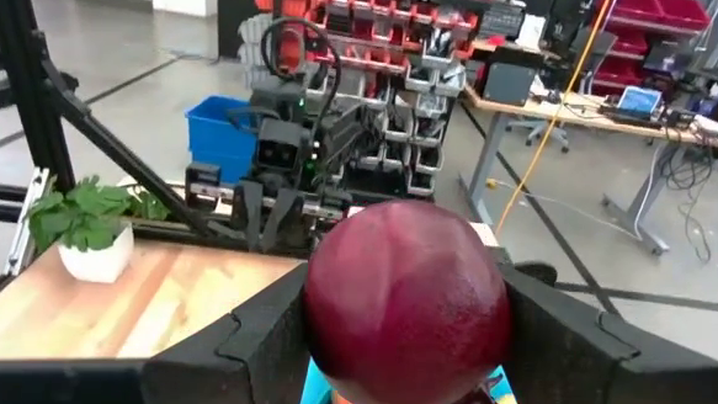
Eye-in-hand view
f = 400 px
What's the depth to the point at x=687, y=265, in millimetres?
2548
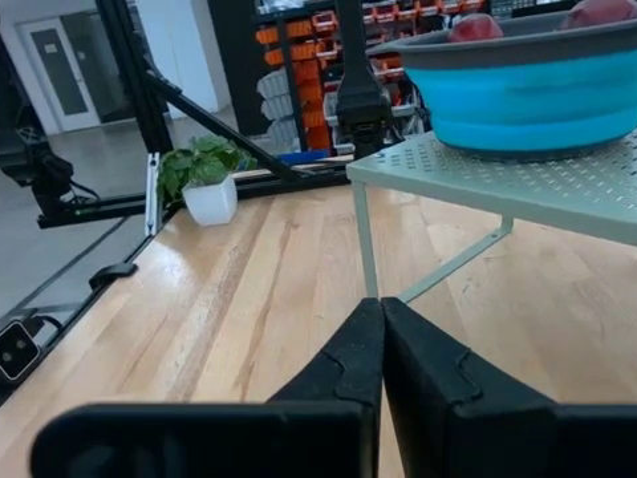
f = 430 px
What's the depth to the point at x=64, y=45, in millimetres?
5088
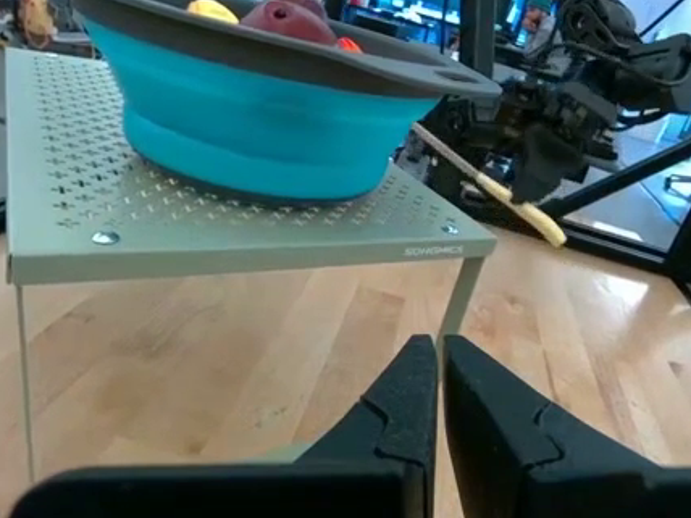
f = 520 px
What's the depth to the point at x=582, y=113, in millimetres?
471
